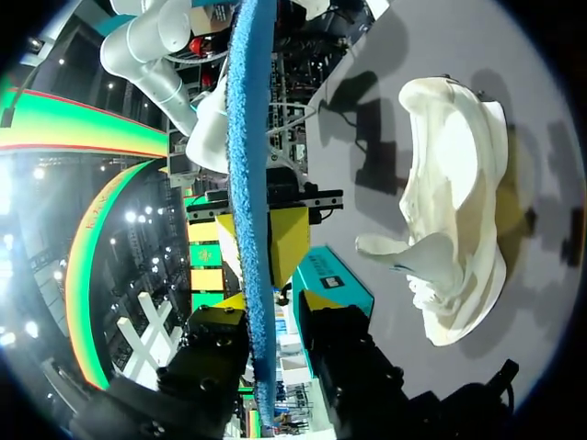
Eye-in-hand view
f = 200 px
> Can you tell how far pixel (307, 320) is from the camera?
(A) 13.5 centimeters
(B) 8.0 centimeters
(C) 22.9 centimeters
B
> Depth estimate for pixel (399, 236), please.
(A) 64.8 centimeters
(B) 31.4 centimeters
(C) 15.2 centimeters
B
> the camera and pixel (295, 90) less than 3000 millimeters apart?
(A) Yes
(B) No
A
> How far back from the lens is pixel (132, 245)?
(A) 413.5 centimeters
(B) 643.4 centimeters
A
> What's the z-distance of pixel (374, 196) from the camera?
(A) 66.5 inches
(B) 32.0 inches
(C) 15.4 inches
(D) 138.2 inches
C
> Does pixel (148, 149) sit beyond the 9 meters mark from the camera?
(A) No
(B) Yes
A
